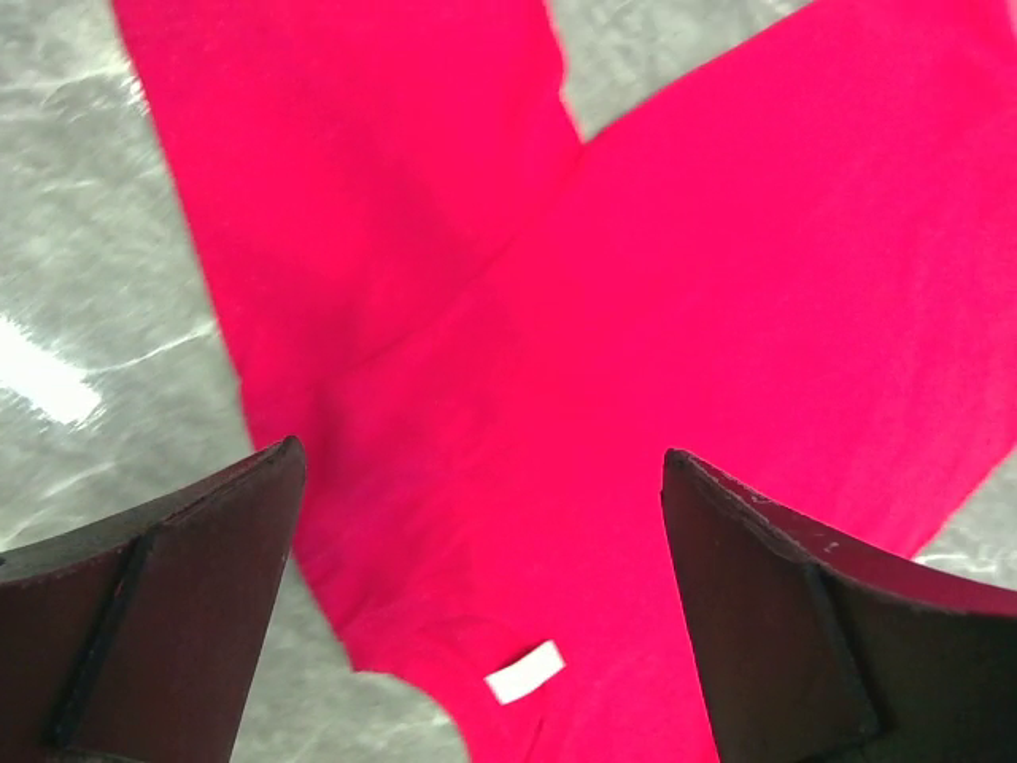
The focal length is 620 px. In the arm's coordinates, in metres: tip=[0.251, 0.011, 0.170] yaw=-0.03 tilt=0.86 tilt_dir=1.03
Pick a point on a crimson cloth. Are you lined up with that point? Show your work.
Crimson cloth: at (488, 309)
Going straight down, the gripper lands at: (327, 374)
Offset right in the image ≈ 0.081 m
Offset up in the image ≈ 0.028 m
Image right, in the arm's axes = (cos(yaw), sin(yaw)) = (cos(-0.03), sin(-0.03)) = (1.000, -0.030)
Image up, in the arm's axes = (-sin(yaw), cos(yaw)) = (0.030, 1.000)
Move = offset right × image right + offset up × image up = 0.081 × (1.000, -0.030) + 0.028 × (0.030, 1.000) = (0.082, 0.026) m
New position = tip + move = (0.251, 0.011) + (0.082, 0.026) = (0.333, 0.037) m
Distance to move = √(0.082² + 0.026²) = 0.086 m
Lined up (within 0.02 m)? 0.086 ≥ 0.02, so no
